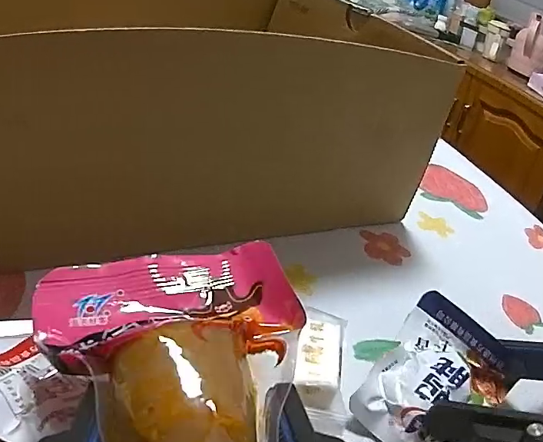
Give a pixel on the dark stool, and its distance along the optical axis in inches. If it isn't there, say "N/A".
N/A
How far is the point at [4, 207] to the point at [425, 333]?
Just about 8.1 inches.
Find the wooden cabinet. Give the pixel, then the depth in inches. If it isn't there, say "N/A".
[528, 131], 48.0 inches
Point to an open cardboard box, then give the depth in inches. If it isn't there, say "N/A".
[159, 147], 8.0 inches
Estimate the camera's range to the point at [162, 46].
Close to 6.8 inches.
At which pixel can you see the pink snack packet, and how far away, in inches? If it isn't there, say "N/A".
[182, 425], 3.5 inches
